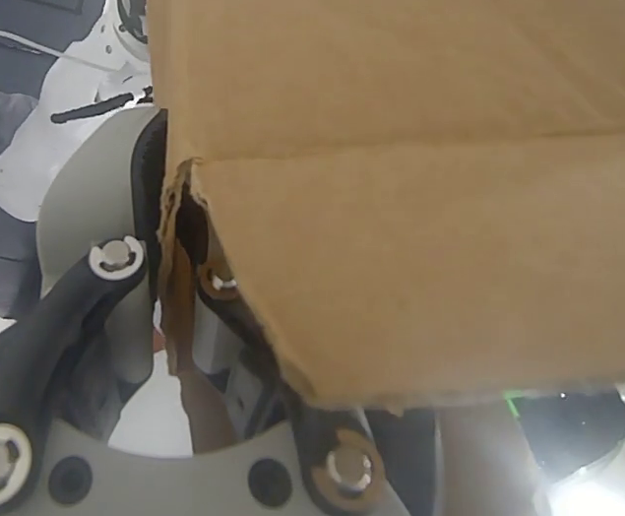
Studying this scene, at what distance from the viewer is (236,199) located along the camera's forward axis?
0.289 ft

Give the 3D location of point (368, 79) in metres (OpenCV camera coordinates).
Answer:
(0.013, -0.038, 0.102)

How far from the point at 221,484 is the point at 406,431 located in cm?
2.9

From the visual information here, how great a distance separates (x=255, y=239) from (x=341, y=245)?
0.015m

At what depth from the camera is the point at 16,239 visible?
0.727 meters

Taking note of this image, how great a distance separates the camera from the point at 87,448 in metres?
0.066

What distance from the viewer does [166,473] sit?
67mm

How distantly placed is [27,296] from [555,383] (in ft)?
2.896

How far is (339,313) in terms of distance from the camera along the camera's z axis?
0.083 metres

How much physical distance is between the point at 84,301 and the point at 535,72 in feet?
0.337

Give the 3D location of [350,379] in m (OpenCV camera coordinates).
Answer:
(0.005, 0.018, 0.080)

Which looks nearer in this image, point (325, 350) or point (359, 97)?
point (325, 350)

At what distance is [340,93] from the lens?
0.330 ft

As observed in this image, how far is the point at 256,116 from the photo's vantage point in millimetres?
96

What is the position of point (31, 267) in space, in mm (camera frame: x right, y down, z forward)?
(-482, 31, 757)

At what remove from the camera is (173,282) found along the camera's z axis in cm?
9.9

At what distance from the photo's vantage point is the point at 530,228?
0.307 ft

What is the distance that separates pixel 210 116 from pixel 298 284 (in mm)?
40

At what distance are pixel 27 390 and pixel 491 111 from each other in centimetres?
10.0

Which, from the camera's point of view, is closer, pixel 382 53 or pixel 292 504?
pixel 292 504

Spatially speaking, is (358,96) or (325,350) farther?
(358,96)
